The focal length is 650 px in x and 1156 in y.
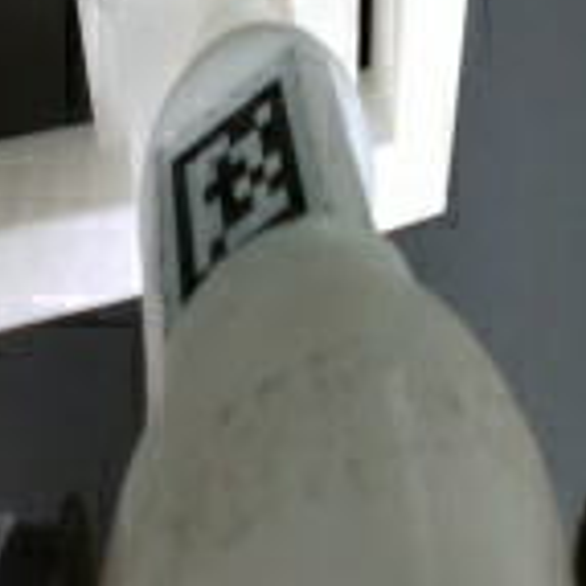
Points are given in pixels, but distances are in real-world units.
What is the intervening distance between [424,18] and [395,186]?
3.5cm

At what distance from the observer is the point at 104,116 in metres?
0.208

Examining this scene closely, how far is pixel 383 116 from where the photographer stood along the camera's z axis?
0.699 feet

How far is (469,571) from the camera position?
0.065m

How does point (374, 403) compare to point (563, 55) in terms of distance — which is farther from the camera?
point (563, 55)

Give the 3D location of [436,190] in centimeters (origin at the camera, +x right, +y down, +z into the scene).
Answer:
(4.9, -2.0, 22.2)

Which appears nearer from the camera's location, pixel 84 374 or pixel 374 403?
pixel 374 403

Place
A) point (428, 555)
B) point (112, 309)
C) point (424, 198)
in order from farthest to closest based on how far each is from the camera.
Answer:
point (112, 309), point (424, 198), point (428, 555)

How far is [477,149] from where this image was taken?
0.256 meters

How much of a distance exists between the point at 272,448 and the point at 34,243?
0.148 m

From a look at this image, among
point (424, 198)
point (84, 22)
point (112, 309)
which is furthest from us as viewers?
point (112, 309)

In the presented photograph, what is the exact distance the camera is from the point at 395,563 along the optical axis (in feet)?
0.208

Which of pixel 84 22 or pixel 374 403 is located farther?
pixel 84 22

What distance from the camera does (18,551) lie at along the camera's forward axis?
8.6 cm

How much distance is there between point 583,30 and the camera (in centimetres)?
24.6

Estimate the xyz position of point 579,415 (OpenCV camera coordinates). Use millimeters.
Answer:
(148, 35, 336)

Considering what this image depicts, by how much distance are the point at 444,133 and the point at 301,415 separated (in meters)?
0.157

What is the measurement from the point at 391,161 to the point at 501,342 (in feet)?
0.374

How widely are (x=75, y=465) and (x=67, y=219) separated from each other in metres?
0.098

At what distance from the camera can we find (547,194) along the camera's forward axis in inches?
10.73

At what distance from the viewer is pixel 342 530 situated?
0.064 meters

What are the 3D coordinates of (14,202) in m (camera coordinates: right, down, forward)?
(-0.084, -0.015, 0.197)

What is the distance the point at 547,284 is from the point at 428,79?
12.0cm
